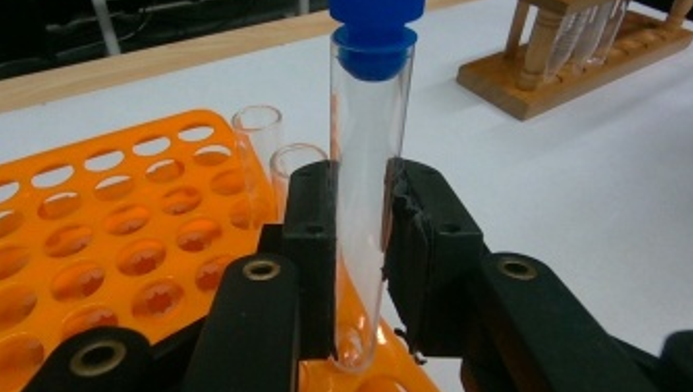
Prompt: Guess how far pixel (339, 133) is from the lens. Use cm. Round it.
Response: 8 cm

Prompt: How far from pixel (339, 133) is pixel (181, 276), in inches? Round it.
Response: 4 in

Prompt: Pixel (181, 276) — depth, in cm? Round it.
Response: 16 cm

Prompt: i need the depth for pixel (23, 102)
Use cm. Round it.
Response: 35 cm

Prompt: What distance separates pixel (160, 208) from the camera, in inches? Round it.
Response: 7 in

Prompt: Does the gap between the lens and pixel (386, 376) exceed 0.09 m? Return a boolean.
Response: True

